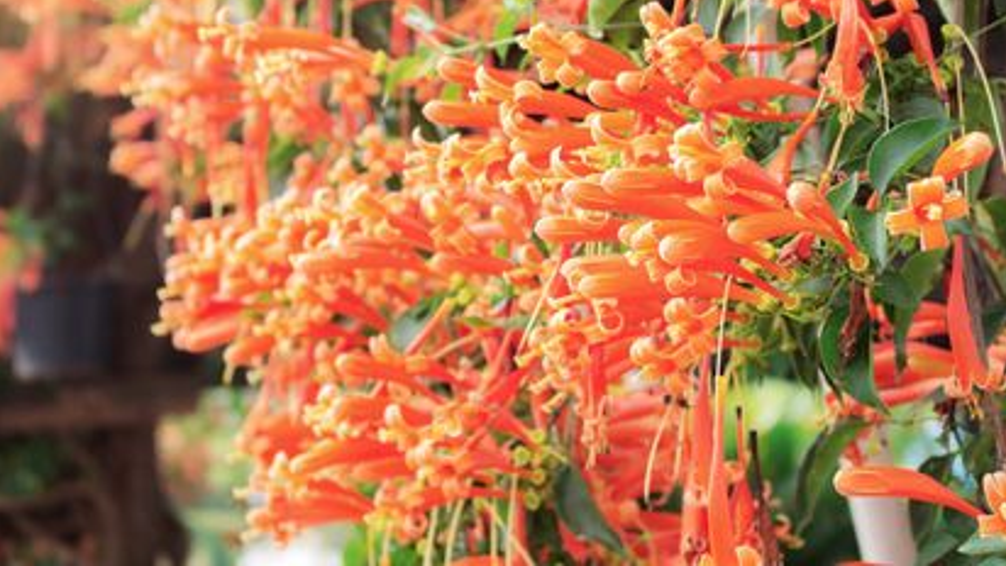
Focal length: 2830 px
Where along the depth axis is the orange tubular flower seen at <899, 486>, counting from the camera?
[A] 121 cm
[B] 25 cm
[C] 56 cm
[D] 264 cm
A

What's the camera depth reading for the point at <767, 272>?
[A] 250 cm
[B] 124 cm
B

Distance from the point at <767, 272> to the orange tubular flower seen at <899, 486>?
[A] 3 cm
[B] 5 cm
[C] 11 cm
C

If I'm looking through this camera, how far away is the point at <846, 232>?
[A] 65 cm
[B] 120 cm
B

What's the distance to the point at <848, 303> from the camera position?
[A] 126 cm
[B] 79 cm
A

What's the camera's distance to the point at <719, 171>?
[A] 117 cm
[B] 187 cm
A

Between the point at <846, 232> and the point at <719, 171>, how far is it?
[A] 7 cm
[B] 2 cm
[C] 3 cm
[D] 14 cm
A

